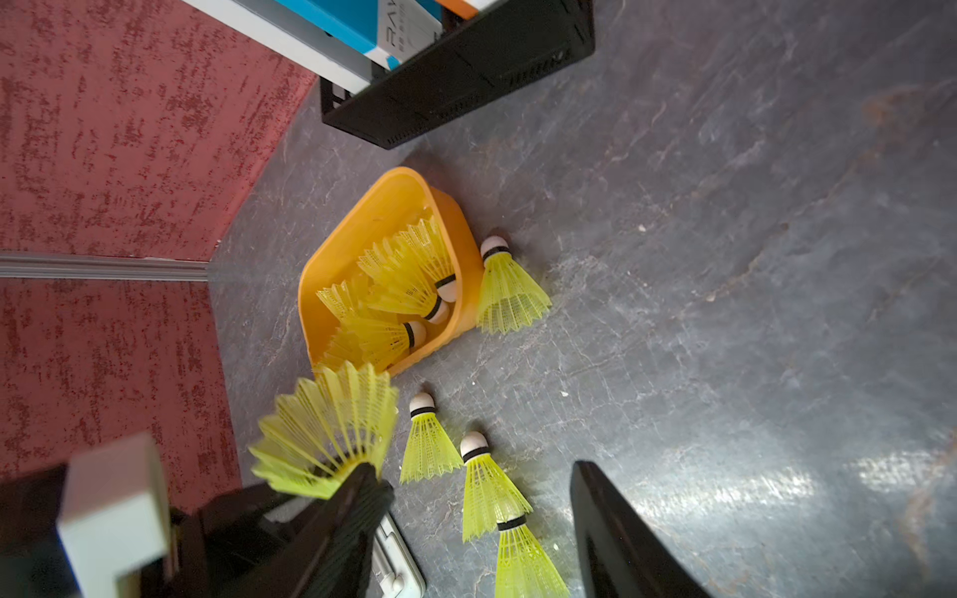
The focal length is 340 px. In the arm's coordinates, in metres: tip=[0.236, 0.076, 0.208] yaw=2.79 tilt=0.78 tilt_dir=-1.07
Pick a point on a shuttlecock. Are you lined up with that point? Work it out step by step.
Shuttlecock: pixel (503, 283)
Spot straight below the gripper: (631, 368)
Offset right in the image: about -0.086 m
Offset up in the image: about 0.062 m
Image right, in the arm's axes = (cos(yaw), sin(yaw)) = (cos(2.79), sin(2.79)) = (-0.939, 0.344)
Image up, in the arm's axes = (-sin(yaw), cos(yaw)) = (-0.344, -0.939)
Move = offset right * image right + offset up * image up = -0.086 * (-0.939, 0.344) + 0.062 * (-0.344, -0.939) = (0.059, -0.088) m
New position = tip + move = (0.236, 0.076) + (0.059, -0.088) = (0.295, -0.012) m
Distance to move = sqrt(0.059^2 + (-0.088)^2) = 0.106 m
Lined up (within 0.02 m)? 0.106 >= 0.02, so no
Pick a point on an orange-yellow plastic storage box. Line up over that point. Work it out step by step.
Orange-yellow plastic storage box: pixel (400, 200)
Spot straight below the gripper: (631, 368)
Offset right in the image: about -0.216 m
Offset up in the image: about 0.147 m
Image right, in the arm's axes = (cos(yaw), sin(yaw)) = (cos(2.79), sin(2.79)) = (-0.939, 0.344)
Image up, in the arm's axes = (-sin(yaw), cos(yaw)) = (-0.344, -0.939)
Move = offset right * image right + offset up * image up = -0.216 * (-0.939, 0.344) + 0.147 * (-0.344, -0.939) = (0.152, -0.212) m
New position = tip + move = (0.236, 0.076) + (0.152, -0.212) = (0.388, -0.136) m
Distance to move = sqrt(0.152^2 + (-0.212)^2) = 0.261 m
Lined up before moving (within 0.02 m)? 0.261 >= 0.02, so no
